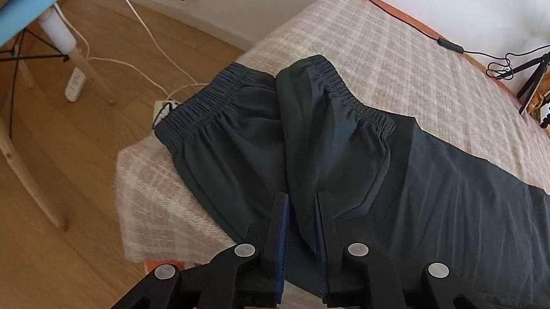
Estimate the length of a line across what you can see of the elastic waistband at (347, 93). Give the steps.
True size ≈ 10.7 cm
Edge pixels: (308, 57), (390, 132)
Size in pixels = √((390 − 308)² + (132 − 57)²) = 111 px
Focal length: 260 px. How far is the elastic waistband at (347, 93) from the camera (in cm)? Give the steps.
Distance = focal length × true size / size in pixels = 260 × 10.7 / 111 = 25.1 cm
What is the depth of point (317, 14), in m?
0.383
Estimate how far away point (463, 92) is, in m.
0.384
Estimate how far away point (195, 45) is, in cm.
77.4
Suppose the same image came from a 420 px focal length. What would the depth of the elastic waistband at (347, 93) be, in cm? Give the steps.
Distance = focal length × true size / size in pixels = 420 × 10.7 / 111 = 40.5 cm
